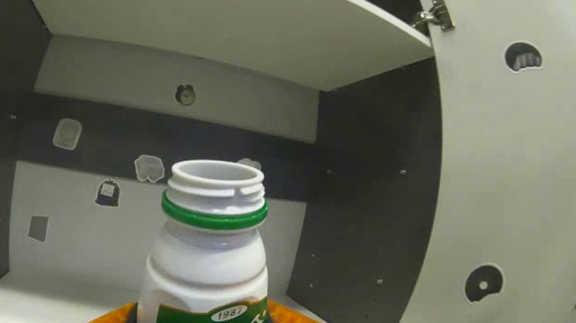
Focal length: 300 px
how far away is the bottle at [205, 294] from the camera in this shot Approximately 8.0cm.
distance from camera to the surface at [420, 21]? Approximately 31.4cm.
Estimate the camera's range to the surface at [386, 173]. Approximately 37.0cm.
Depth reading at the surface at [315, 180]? Approximately 49.8cm.
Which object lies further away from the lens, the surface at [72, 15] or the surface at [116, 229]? The surface at [116, 229].
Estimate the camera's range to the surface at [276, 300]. Approximately 46.0cm.
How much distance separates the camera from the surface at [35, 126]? Approximately 29.1cm.
